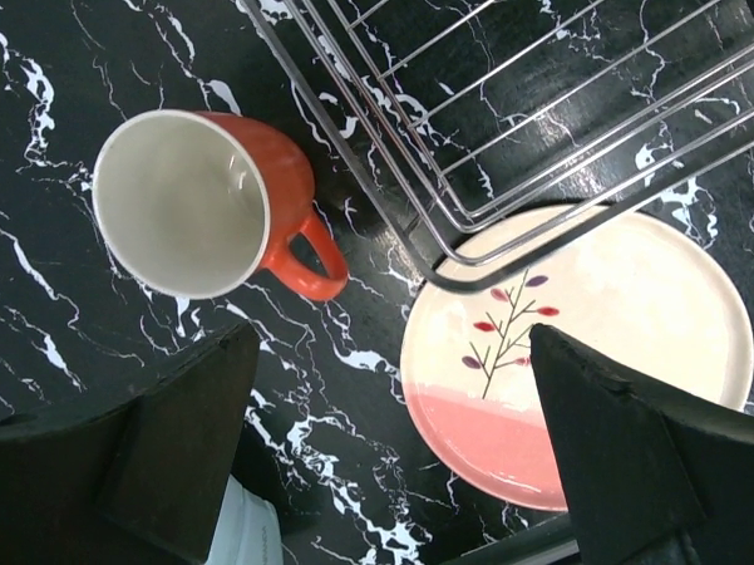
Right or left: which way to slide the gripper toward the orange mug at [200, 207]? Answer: left
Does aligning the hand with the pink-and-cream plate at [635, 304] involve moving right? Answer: Yes
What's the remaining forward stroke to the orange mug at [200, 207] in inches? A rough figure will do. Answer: 5
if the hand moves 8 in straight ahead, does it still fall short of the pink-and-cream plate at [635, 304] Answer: No
